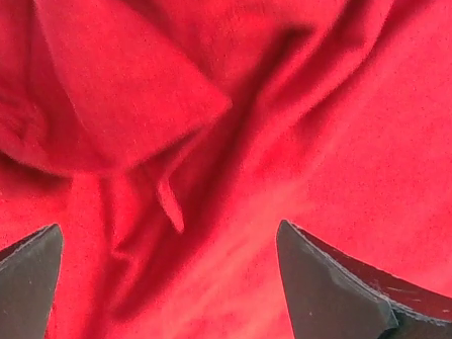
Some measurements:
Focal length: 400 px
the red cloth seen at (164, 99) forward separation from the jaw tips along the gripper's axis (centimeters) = 6.2
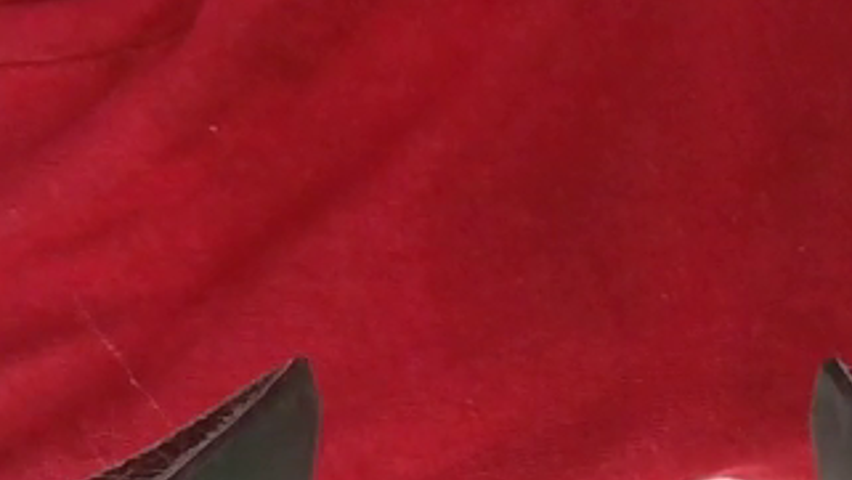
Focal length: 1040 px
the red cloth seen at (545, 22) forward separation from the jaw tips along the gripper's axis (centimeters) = 6.0
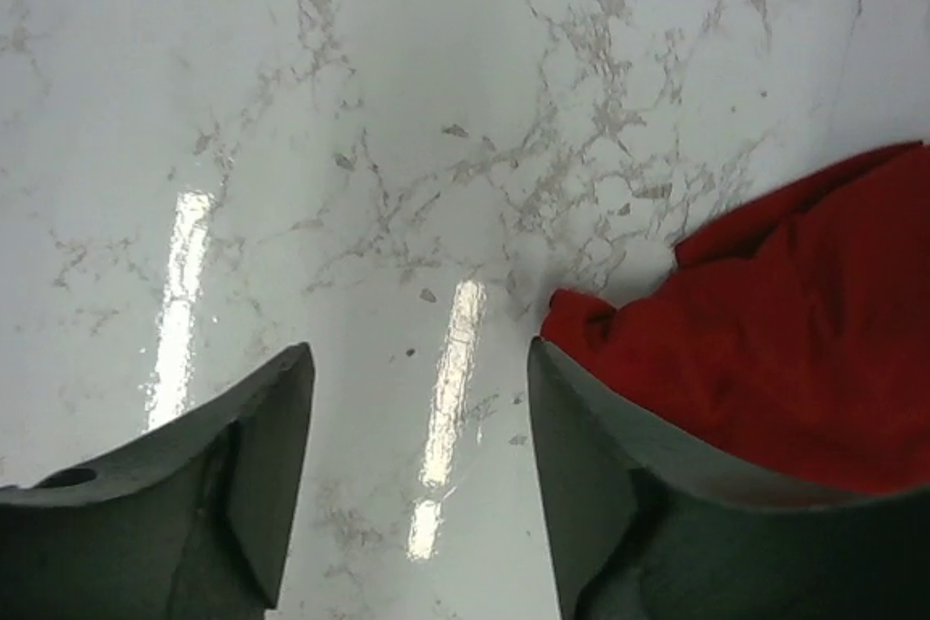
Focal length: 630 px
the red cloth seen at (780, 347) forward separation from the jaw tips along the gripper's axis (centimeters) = 11.6
